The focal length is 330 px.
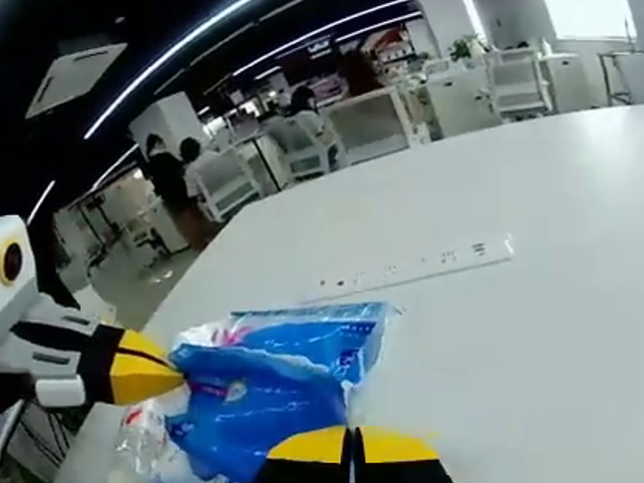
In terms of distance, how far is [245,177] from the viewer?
297.9 cm

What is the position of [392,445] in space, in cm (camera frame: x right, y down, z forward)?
(2.0, 5.9, 8.0)

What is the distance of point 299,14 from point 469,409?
572.3 centimetres

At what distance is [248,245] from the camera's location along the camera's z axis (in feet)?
2.560

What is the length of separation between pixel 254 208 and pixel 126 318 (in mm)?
2820

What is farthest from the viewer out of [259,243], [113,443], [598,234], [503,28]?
[503,28]

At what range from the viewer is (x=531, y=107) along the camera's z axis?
205.4 centimetres

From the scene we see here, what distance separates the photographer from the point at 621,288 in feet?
0.738

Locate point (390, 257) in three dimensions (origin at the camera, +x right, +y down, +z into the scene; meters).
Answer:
(0.099, 0.023, 0.462)

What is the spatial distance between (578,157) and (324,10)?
17.648 feet

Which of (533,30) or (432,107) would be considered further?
(533,30)

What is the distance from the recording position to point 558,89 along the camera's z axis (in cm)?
213.4

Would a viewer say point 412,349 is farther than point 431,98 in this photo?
No

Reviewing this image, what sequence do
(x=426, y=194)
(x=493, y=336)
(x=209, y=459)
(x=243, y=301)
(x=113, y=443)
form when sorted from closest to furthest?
(x=209, y=459) → (x=493, y=336) → (x=113, y=443) → (x=243, y=301) → (x=426, y=194)

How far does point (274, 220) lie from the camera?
0.850 metres

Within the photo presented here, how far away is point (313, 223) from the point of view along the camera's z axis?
706mm

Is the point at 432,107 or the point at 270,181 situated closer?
the point at 432,107

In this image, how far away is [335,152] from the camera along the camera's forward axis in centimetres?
250.3

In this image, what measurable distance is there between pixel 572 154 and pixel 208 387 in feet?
2.302

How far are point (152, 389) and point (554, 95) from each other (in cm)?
328.2

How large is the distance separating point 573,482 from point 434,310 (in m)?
0.235

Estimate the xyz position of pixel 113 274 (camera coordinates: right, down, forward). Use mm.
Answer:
(-3100, 398, 4121)

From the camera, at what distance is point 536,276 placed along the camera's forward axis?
30.3 cm
